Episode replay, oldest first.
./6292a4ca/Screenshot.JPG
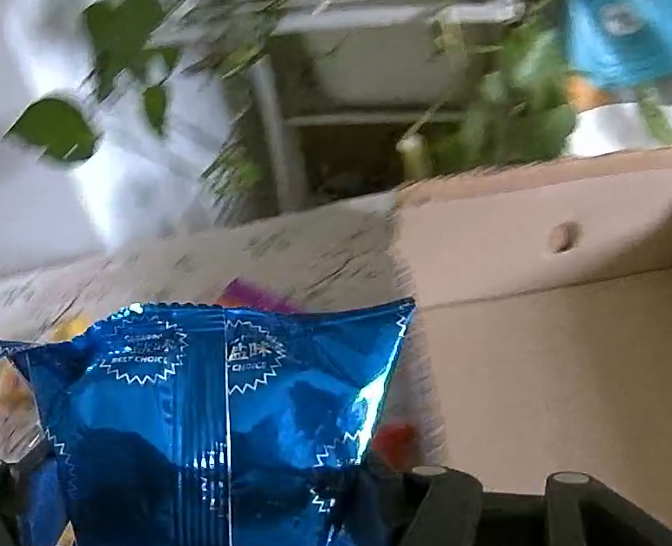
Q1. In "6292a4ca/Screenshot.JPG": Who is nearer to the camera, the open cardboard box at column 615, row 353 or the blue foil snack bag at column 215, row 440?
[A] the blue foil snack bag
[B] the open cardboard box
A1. [A]

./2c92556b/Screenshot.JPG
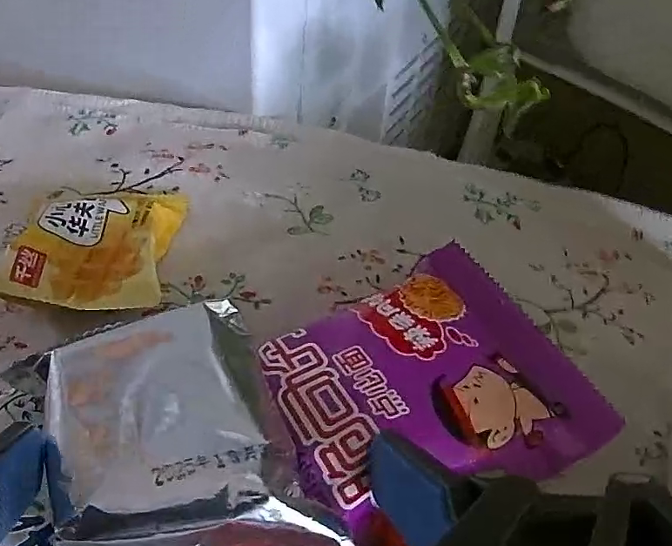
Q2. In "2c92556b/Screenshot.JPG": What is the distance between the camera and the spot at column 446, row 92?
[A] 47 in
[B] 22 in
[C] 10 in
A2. [B]

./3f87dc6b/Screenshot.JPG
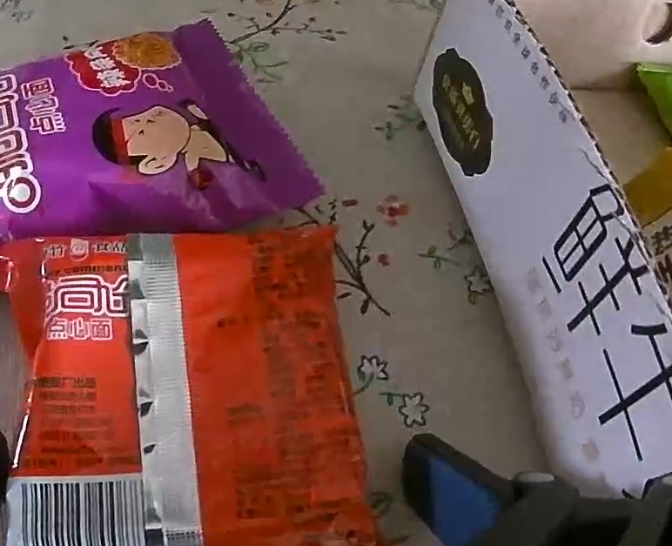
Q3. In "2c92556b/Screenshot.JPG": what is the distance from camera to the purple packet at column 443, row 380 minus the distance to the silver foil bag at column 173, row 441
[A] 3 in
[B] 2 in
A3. [B]

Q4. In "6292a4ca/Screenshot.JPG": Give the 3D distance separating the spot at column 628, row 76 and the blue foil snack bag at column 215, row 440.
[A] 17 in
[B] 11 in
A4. [A]

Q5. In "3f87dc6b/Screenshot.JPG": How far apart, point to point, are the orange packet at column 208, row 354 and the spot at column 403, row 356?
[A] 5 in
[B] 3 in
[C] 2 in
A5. [C]

